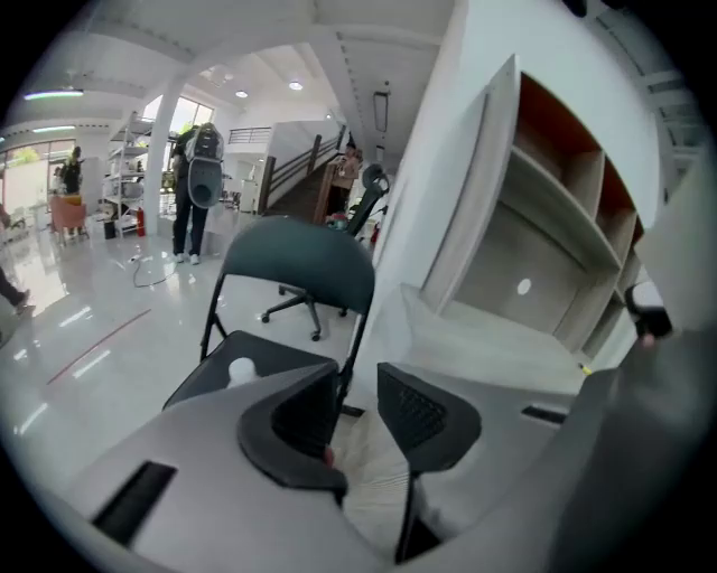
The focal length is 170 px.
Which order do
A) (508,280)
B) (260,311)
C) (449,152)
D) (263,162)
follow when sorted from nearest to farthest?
(449,152) < (508,280) < (260,311) < (263,162)

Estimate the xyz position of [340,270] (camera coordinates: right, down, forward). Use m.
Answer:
(-0.045, -0.036, 0.422)

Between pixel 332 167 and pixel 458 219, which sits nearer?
pixel 458 219

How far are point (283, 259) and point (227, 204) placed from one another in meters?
4.61

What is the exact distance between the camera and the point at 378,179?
2.914 ft

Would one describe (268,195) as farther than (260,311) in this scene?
Yes

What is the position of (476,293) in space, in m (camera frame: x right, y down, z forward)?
(0.332, 0.027, 0.415)

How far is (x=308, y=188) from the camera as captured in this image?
397.6 cm

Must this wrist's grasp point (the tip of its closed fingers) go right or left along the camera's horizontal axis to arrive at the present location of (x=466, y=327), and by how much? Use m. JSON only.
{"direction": "right", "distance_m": 0.205}

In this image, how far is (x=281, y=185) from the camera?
3.50 metres

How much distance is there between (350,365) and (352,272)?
240mm

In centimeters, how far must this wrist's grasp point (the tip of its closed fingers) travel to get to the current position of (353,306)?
31.4

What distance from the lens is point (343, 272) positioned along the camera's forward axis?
42.2 centimetres

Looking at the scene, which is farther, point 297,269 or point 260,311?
point 260,311

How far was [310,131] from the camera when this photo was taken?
11.548 ft

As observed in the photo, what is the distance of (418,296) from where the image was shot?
0.37m

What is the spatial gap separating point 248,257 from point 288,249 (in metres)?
0.12

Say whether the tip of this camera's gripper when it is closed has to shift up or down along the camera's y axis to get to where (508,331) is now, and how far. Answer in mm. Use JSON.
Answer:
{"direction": "down", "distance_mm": 65}

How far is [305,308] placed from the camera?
4.315ft

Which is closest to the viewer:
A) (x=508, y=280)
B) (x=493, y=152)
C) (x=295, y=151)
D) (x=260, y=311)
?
(x=493, y=152)

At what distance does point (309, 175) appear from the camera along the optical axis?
435.9 centimetres

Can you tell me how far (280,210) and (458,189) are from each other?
12.882 feet

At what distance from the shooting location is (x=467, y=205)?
0.29m

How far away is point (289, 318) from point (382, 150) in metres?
4.50

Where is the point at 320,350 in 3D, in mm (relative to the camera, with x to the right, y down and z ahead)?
(-233, 421, 1011)

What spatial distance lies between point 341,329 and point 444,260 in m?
1.03

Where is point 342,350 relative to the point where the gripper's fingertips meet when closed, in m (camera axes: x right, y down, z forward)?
(-0.111, 0.387, 0.959)
